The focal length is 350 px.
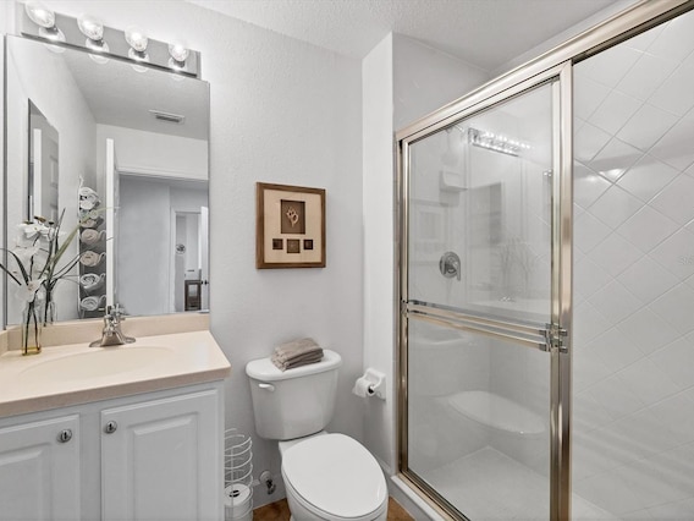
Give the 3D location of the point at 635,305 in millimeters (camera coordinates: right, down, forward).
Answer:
(1289, 200, 1633)

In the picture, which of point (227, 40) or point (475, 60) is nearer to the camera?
point (227, 40)

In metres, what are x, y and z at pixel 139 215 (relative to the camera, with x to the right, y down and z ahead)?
(-0.92, -0.20, 1.52)

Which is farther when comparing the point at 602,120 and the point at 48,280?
the point at 602,120

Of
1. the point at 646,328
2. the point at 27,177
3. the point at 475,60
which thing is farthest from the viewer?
the point at 475,60

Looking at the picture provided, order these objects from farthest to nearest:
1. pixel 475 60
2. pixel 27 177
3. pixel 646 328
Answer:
pixel 475 60 → pixel 646 328 → pixel 27 177

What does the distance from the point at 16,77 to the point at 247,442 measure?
1.79 m

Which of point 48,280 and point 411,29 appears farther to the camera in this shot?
point 411,29

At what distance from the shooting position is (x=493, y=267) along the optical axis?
5.00ft

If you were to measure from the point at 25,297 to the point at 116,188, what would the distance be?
54 cm

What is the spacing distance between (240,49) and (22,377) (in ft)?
5.34

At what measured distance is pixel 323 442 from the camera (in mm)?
1509

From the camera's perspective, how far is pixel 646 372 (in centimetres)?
160

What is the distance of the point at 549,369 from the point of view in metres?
1.25

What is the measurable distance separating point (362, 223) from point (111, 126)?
130 cm

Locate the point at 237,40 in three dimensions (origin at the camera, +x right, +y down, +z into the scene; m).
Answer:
(-0.54, -1.07, 1.70)

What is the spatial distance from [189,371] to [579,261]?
1830 millimetres

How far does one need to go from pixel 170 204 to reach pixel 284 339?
33.5 inches

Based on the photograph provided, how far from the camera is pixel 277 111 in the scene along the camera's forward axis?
1794 mm

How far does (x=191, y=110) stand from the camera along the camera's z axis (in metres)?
1.60

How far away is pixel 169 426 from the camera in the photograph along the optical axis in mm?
1069

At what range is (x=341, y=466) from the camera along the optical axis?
1.36m

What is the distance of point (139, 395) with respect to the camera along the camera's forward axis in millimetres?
1036
